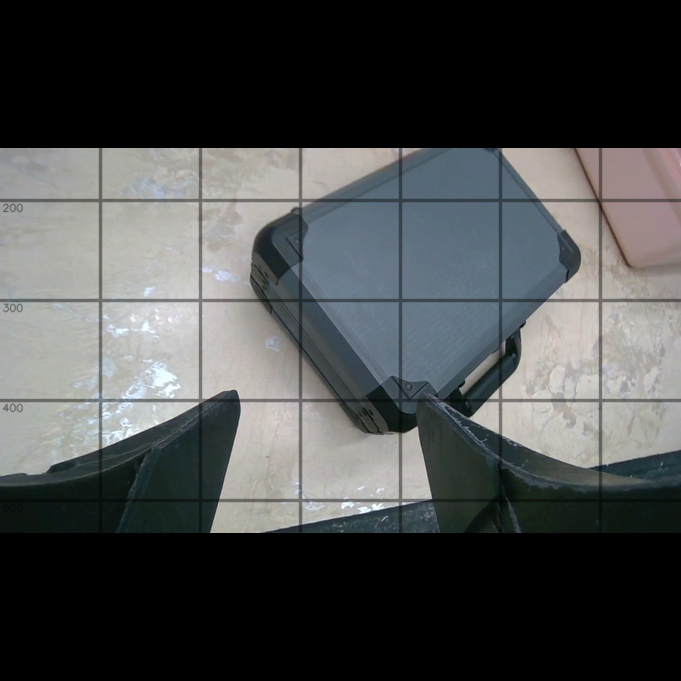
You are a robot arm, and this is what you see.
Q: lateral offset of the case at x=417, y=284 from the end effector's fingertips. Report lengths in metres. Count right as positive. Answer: 0.074
